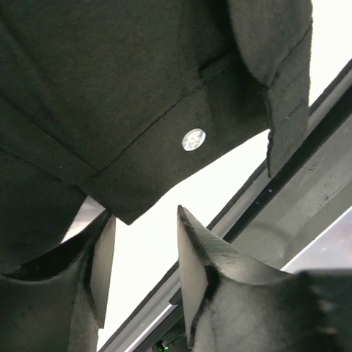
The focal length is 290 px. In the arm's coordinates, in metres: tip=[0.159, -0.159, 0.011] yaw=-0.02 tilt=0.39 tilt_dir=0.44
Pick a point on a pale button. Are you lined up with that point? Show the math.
Pale button: at (194, 139)
Where the gripper would land: (144, 212)
Offset right in the image ≈ 0.024 m
Offset up in the image ≈ 0.038 m
Image right, in the arm's axes = (cos(yaw), sin(yaw)) = (cos(-0.02), sin(-0.02)) = (1.000, -0.020)
Image up, in the arm's axes = (-sin(yaw), cos(yaw)) = (0.020, 1.000)
Move = offset right · image right + offset up · image up = 0.024 · (1.000, -0.020) + 0.038 · (0.020, 1.000) = (0.025, 0.038) m
Goal = tip + move = (0.159, -0.159) + (0.025, 0.038) = (0.184, -0.121) m
Length of the move = √(0.025² + 0.038²) = 0.045 m
Lined up (within 0.02 m)? 0.045 ≥ 0.02, so no
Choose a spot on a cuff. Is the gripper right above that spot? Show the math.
Cuff: at (151, 176)
Where the gripper would land: (144, 212)
Offset right in the image ≈ 0.002 m
Offset up in the image ≈ 0.025 m
Image right, in the arm's axes = (cos(yaw), sin(yaw)) = (cos(-0.02), sin(-0.02)) = (1.000, -0.020)
Image up, in the arm's axes = (-sin(yaw), cos(yaw)) = (0.020, 1.000)
Move = offset right · image right + offset up · image up = 0.002 · (1.000, -0.020) + 0.025 · (0.020, 1.000) = (0.003, 0.025) m
Goal = tip + move = (0.159, -0.159) + (0.003, 0.025) = (0.162, -0.134) m
Length of the move = √(0.003² + 0.025²) = 0.025 m
Lined up (within 0.02 m)? 0.025 ≥ 0.02, so no
